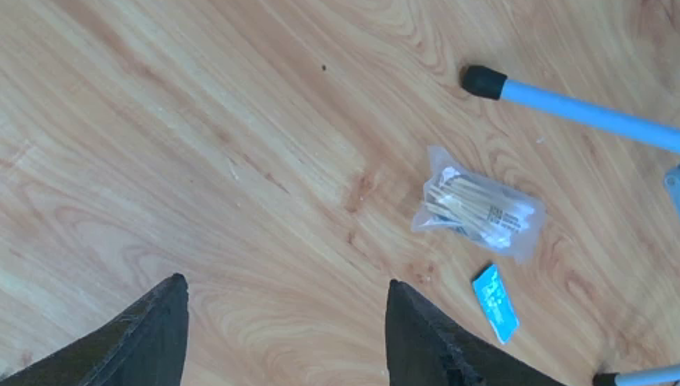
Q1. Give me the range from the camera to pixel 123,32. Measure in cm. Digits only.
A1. 29.6

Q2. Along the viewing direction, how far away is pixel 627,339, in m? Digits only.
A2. 0.609

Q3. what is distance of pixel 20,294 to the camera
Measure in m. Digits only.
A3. 0.299

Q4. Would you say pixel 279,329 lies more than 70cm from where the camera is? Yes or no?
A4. No.

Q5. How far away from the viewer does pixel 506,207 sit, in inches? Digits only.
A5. 17.6

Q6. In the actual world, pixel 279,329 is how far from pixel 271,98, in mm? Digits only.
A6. 149

